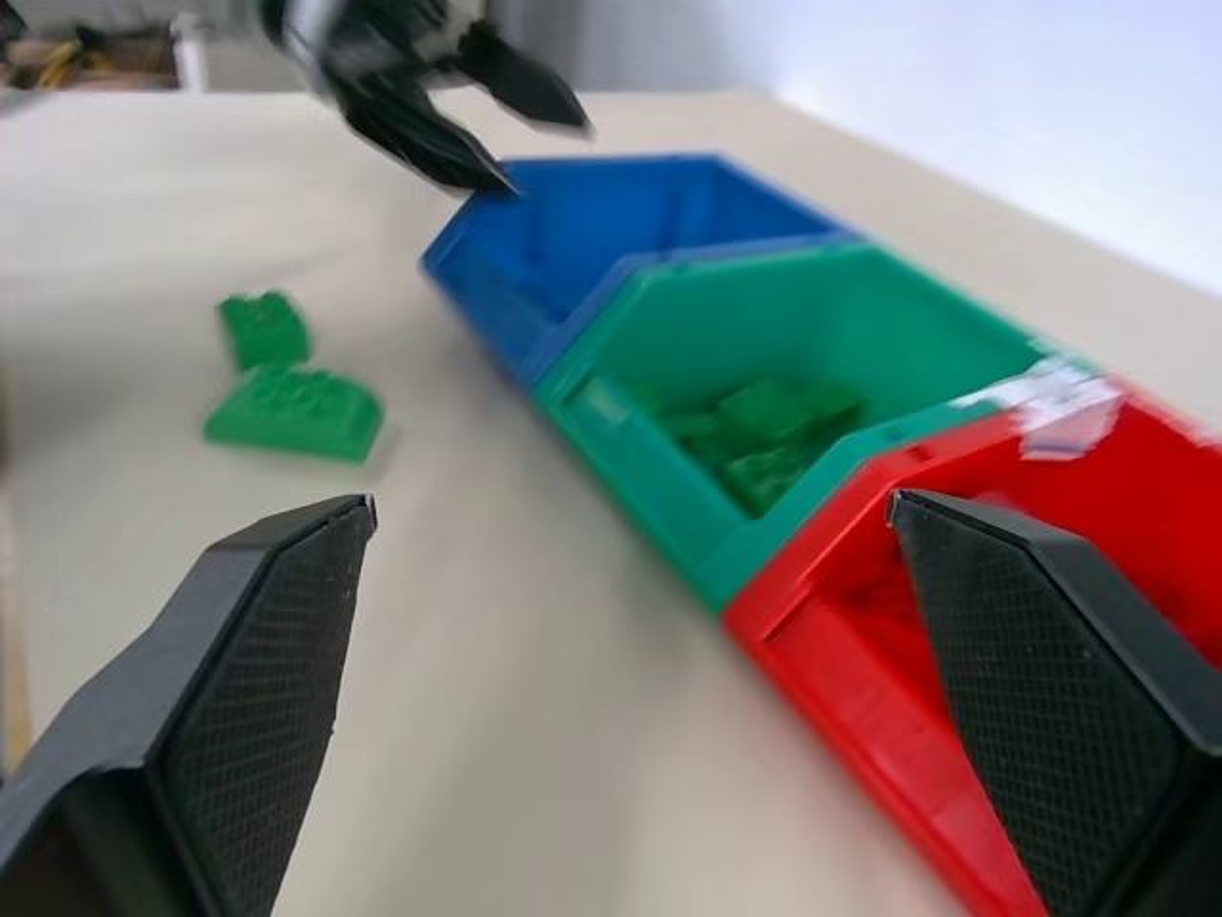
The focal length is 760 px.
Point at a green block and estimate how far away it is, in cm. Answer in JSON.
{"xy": [316, 411], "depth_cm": 29.1}
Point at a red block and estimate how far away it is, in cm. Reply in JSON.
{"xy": [829, 619], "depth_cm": 21.6}
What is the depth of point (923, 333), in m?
0.326
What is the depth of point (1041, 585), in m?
0.071
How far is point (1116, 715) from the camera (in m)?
0.061
